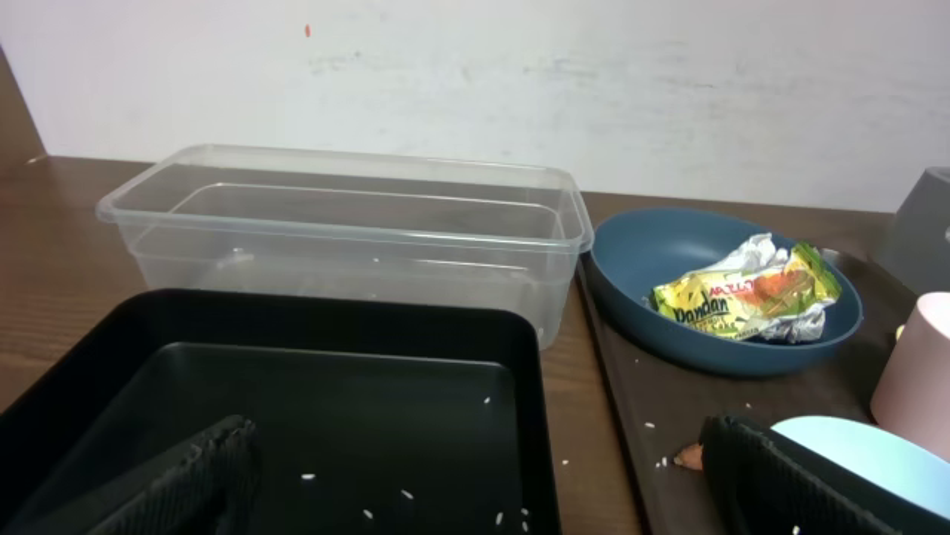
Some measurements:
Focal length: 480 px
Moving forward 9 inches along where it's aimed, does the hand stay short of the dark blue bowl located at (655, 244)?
yes
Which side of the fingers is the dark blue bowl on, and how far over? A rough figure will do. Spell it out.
right by seven inches
